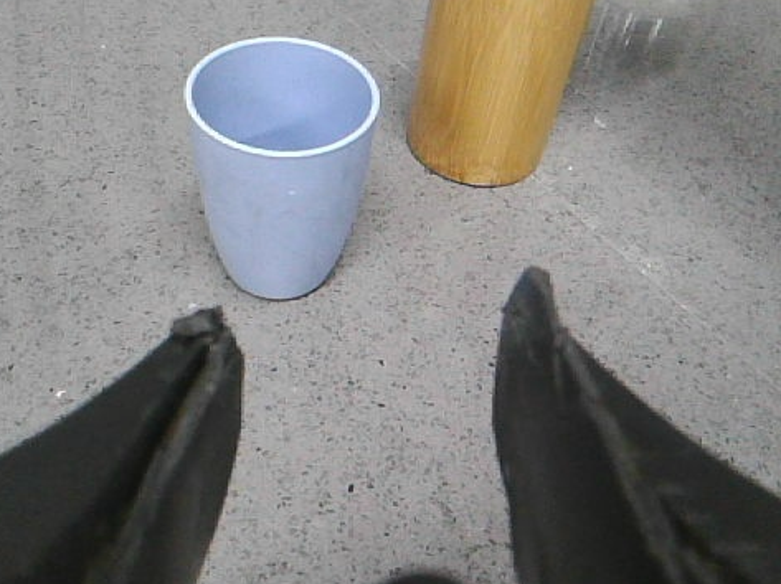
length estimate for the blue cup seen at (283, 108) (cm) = 11.7
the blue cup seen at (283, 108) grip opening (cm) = 6.9
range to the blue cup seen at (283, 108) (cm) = 37.4
